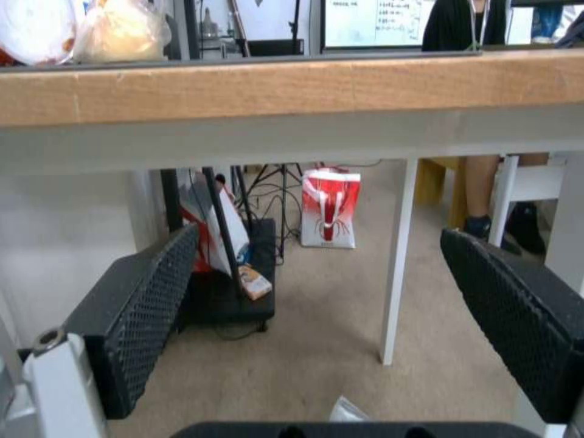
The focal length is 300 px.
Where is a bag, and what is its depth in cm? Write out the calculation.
Pixel: (329, 192)
Edges: (302, 206), (354, 209)
Size in the image = √((354 − 302)² + (209 − 206)²) = 52 px
Actual size ≈ 27.6 cm
Depth = focal length × actual size ÷ size in the image = 300 × 27.6 ÷ 52 = 159.2 cm
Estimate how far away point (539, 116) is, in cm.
19.9
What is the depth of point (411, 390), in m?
0.928
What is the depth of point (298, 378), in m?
0.986
